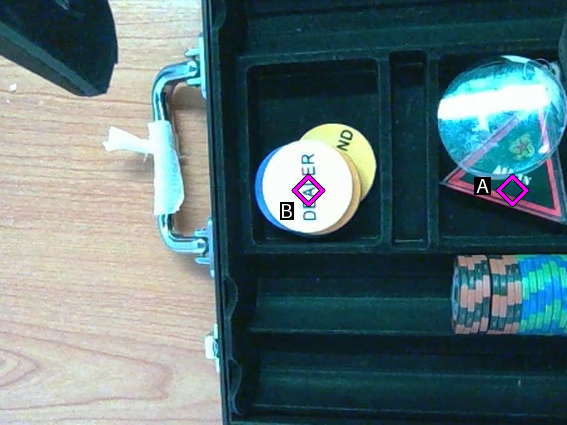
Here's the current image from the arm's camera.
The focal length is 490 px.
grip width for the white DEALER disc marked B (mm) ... 47
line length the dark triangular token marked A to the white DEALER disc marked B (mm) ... 104
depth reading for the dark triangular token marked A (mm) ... 250
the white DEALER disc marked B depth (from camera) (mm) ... 252
